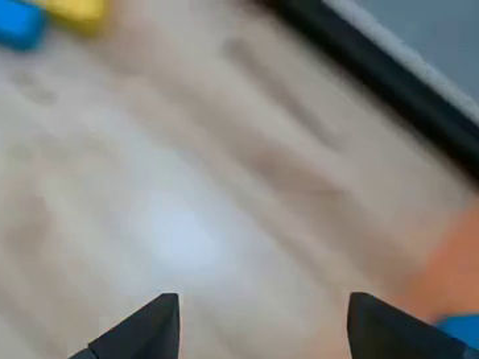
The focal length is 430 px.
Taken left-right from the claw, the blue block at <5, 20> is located 13.7 cm to the left.
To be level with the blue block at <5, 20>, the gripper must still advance 18.2 cm.
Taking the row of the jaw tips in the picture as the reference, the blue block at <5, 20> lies above it.
